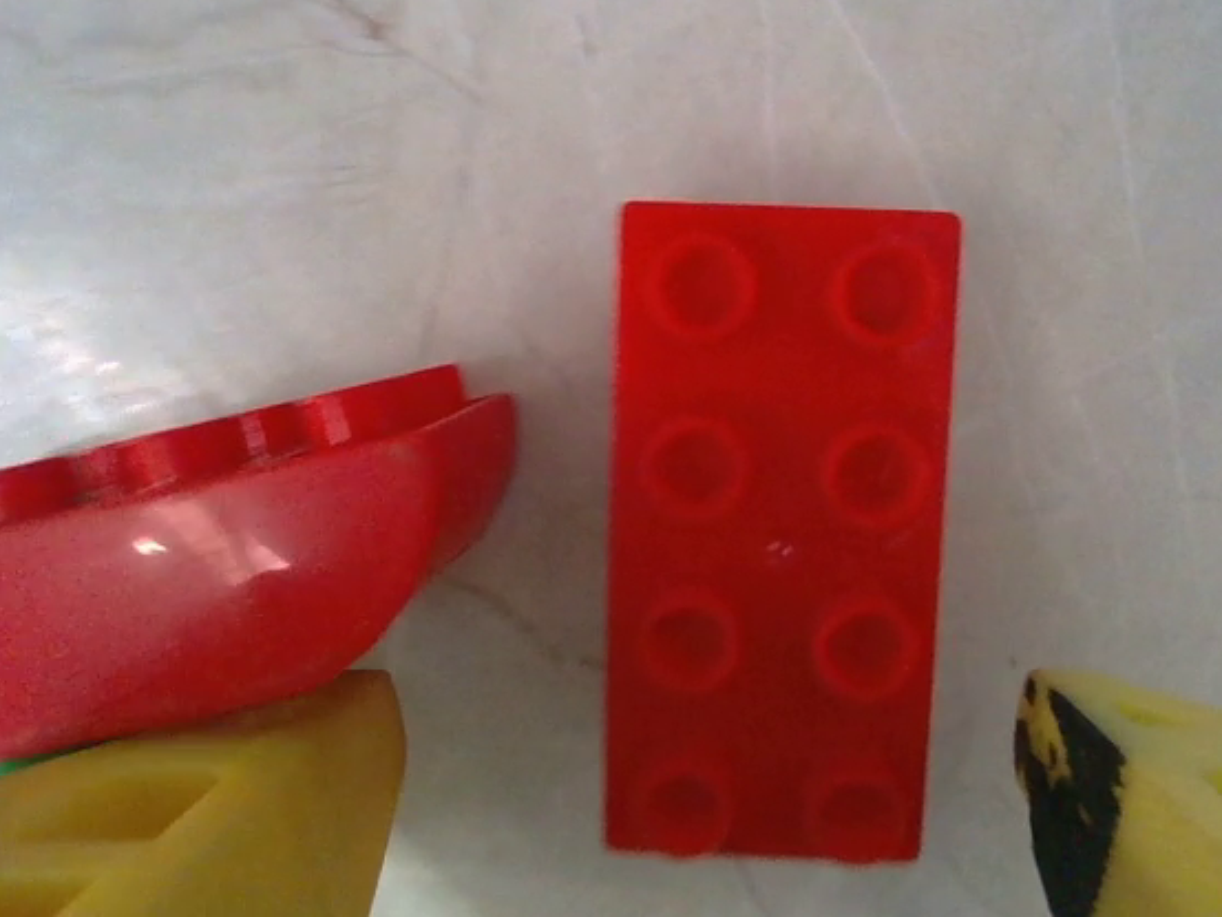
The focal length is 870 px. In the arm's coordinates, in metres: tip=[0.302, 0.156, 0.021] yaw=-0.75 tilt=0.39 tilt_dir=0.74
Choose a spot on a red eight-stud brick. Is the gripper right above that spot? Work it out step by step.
Red eight-stud brick: pixel (783, 520)
Spot straight below the gripper: (708, 717)
Error right in the picture ≈ 0.007 m
Error up in the picture ≈ 0.023 m
Picture right, in the arm's axes = (cos(yaw), sin(yaw)) = (cos(-0.75), sin(-0.75)) = (0.732, -0.682)
Picture up, in the arm's axes = (-sin(yaw), cos(yaw)) = (0.682, 0.732)
Move = error right × picture right + error up × picture up = 0.007 × (0.732, -0.682) + 0.023 × (0.682, 0.732) = (0.021, 0.012) m
Target = tip + move = (0.302, 0.156) + (0.021, 0.012) = (0.323, 0.168) m
Distance to move = √(0.021² + 0.012²) = 0.024 m
Lined up (within 0.02 m)? 0.024 ≥ 0.02, so no
